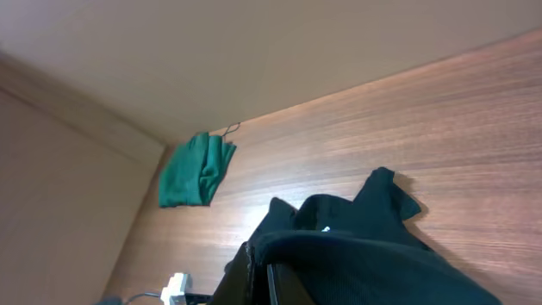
From the camera, how far is the point at (398,31)?
Options: 0.50 metres | 0.25 metres | 1.99 metres | 1.00 metres
-> 0.50 metres
From the camera, how far is the point at (28,152)?
Options: 0.80 metres | 0.40 metres
-> 0.80 metres
From the camera, how far is the point at (458,262)?
Options: 0.09 metres | 0.37 metres | 0.18 metres
-> 0.37 metres
From the camera, how far is the point at (155,166)?
Options: 0.69 metres | 1.09 metres
-> 1.09 metres
